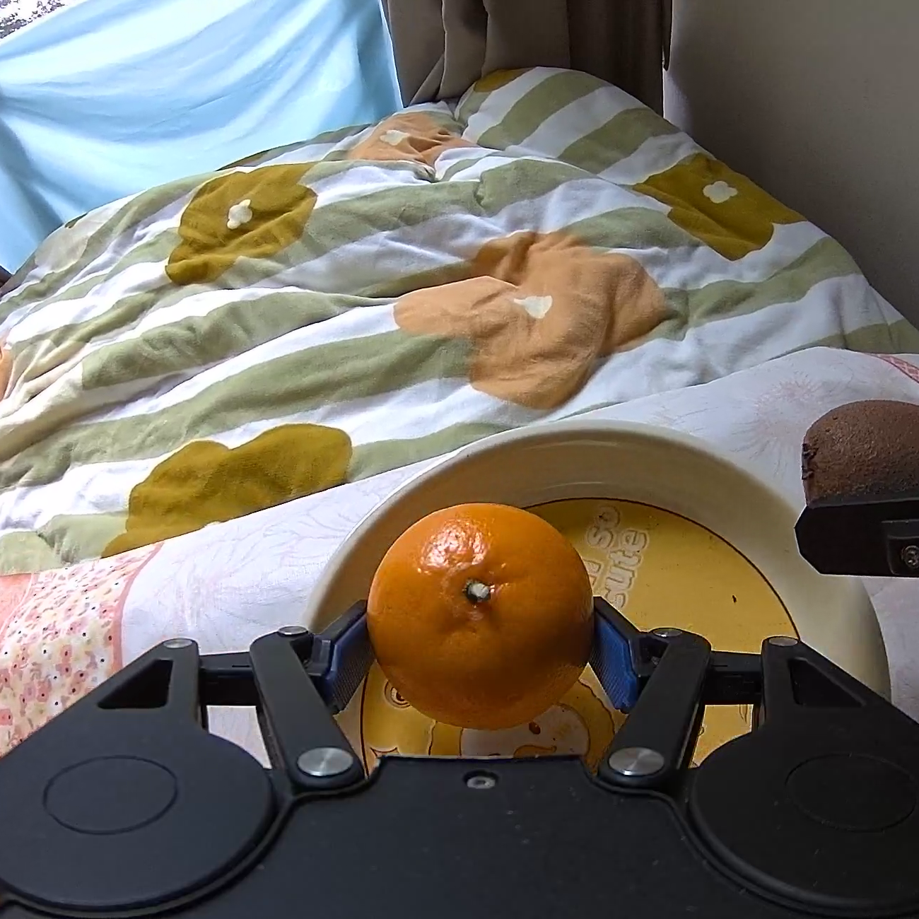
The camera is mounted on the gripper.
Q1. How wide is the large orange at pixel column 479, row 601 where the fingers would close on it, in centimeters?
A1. about 5.5 centimeters

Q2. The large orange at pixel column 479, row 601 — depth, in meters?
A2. about 0.117 meters

